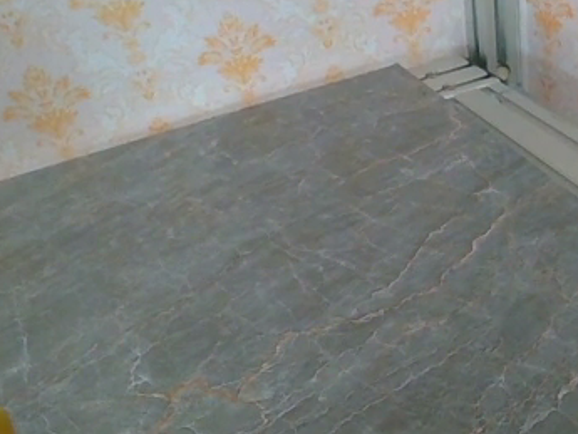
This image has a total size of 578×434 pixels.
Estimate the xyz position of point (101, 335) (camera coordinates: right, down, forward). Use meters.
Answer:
(-0.085, 0.054, 0.309)

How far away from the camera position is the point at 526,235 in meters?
0.303

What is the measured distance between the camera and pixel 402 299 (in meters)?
0.286

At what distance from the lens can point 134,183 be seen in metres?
0.430

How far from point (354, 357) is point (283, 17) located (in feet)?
1.031

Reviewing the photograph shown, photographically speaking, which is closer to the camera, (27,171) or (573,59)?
(573,59)

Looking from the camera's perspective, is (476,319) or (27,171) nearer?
(476,319)

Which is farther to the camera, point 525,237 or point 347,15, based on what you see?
point 347,15

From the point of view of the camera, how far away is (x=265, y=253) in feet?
1.101

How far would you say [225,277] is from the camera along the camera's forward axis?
0.326m

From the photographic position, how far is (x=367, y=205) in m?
0.354

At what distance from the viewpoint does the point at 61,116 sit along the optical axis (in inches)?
19.24

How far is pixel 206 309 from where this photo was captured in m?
0.309

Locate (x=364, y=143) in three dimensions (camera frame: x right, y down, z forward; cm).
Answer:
(4.8, -4.7, 41.3)

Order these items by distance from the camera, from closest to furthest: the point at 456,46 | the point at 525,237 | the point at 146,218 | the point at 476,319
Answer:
the point at 476,319, the point at 525,237, the point at 146,218, the point at 456,46

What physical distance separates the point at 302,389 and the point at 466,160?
0.182m

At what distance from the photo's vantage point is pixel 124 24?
0.470m

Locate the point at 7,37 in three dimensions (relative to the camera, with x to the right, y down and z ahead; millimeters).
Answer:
(-190, -122, 455)

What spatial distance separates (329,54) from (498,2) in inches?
5.60

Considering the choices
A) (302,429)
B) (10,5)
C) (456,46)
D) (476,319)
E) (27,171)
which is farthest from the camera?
(456,46)

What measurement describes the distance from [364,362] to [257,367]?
0.044m

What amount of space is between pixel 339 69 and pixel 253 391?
0.331 metres

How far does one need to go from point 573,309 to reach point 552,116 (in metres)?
0.211
